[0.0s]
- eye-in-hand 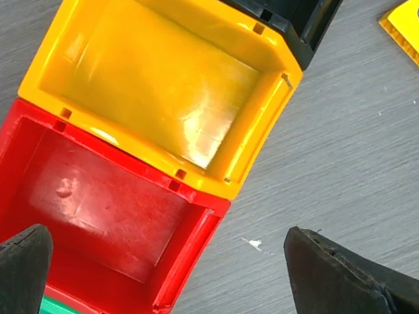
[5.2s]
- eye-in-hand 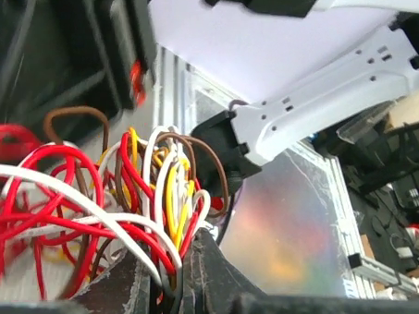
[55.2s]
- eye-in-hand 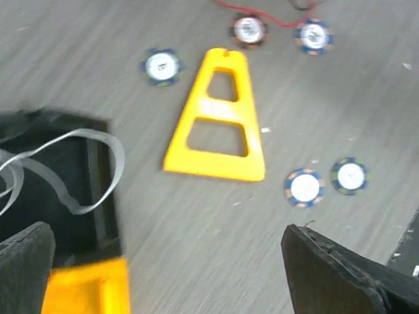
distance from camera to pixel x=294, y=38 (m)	0.439
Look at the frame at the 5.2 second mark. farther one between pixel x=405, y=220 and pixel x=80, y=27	pixel x=405, y=220
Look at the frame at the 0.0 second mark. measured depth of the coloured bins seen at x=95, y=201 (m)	0.348
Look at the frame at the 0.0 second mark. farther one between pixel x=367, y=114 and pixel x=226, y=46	pixel x=367, y=114
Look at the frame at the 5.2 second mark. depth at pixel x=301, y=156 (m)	0.940
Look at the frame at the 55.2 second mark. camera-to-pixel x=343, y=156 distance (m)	0.435
